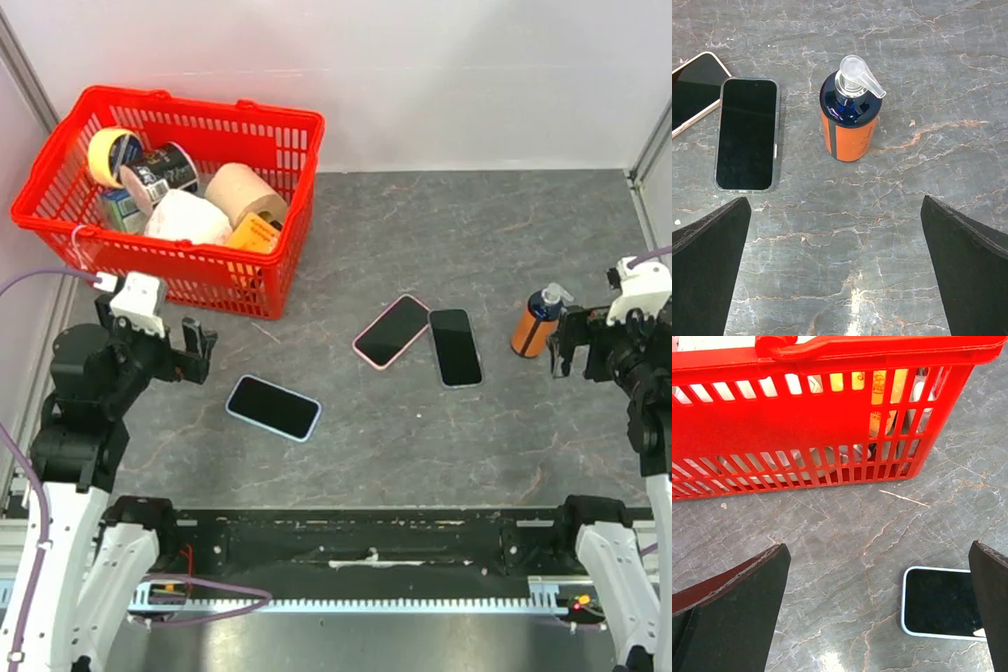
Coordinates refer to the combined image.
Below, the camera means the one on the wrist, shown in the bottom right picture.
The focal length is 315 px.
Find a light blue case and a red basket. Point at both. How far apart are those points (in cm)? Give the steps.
Light blue case: pixel (937, 601), depth ≈ 34.9 cm
Red basket: pixel (752, 445), depth ≈ 29.1 cm
Offset across the image ≈ 24.5 cm
Depth offset = 34.9 − 29.1 = 5.8 cm
Total distance = √(offset across the image² + depth offset²) = √(24.5² + 5.8²) = 25.2 cm
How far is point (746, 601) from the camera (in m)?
0.102
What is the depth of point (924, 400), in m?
0.257
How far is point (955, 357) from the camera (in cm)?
20.3
